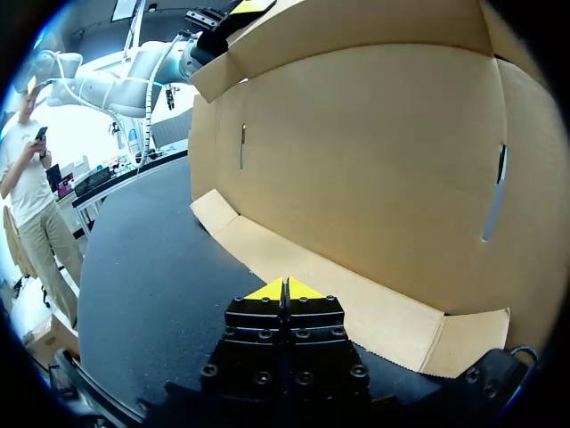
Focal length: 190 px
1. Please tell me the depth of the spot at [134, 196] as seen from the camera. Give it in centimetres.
30.2 centimetres
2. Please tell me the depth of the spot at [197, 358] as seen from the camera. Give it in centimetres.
6.5 centimetres
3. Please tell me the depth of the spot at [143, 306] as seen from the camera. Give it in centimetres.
8.9 centimetres
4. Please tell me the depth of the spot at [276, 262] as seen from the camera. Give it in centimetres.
13.4 centimetres
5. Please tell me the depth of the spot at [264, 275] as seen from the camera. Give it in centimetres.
12.2 centimetres
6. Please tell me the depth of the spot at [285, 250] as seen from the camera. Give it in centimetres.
14.6 centimetres
